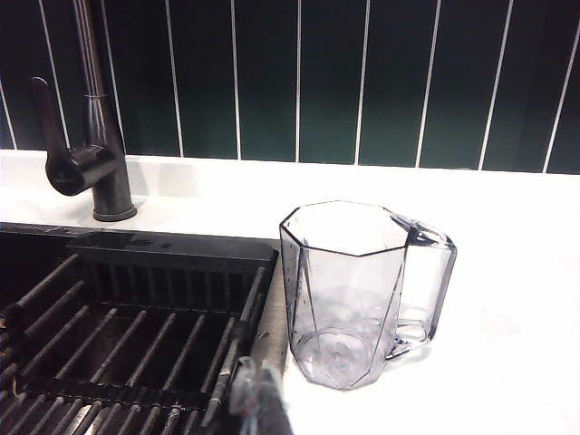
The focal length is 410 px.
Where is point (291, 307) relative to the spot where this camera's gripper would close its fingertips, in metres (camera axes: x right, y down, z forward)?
(0.007, 0.019, 0.156)

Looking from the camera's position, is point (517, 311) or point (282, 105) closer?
point (517, 311)

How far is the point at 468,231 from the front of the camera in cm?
48.6

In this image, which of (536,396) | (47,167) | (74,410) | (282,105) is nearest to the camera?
(536,396)

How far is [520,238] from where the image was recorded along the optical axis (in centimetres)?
47.0

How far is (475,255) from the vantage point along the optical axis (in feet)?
1.423

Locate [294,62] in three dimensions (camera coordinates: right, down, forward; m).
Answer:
(0.000, -0.183, 0.491)

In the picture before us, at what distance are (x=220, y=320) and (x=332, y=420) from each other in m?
0.210

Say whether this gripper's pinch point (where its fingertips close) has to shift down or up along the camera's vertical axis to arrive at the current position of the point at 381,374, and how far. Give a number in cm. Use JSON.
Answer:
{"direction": "down", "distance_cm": 6.8}

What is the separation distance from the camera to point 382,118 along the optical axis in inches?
19.85

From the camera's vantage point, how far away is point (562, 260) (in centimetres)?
42.5

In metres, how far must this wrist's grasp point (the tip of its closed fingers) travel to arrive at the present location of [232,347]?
0.218

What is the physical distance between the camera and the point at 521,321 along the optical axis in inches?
12.99

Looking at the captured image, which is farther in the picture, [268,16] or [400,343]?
[268,16]

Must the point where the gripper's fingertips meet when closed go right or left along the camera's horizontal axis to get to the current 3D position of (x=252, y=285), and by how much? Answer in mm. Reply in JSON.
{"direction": "left", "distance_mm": 30}

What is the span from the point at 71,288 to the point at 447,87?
0.464 m

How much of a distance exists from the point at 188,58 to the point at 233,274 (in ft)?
0.896

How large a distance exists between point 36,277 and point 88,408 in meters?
0.208

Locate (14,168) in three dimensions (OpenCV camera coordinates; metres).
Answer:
(-0.384, -0.066, 0.566)

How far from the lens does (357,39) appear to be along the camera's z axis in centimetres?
47.4

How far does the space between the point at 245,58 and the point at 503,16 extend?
0.291m

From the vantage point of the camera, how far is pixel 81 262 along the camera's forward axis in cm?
42.2

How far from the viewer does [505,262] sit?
420mm

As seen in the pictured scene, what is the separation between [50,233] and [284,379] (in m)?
0.327

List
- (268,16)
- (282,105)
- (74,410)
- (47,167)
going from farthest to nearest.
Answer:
(282,105) > (268,16) > (47,167) > (74,410)

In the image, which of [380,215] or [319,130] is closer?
[380,215]

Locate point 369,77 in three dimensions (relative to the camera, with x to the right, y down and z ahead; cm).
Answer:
(8.7, -16.4, 48.8)
